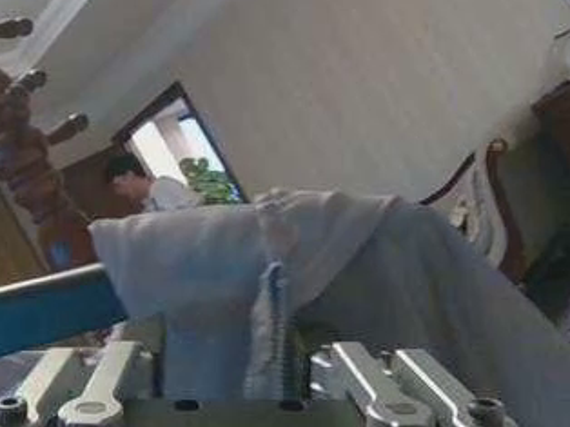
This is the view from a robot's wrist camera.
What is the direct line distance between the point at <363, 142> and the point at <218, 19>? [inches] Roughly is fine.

49 inches.

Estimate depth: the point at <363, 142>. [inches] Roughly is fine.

167 inches.

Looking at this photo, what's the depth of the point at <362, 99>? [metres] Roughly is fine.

4.15 metres.

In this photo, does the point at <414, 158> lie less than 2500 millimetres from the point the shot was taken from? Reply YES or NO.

NO.

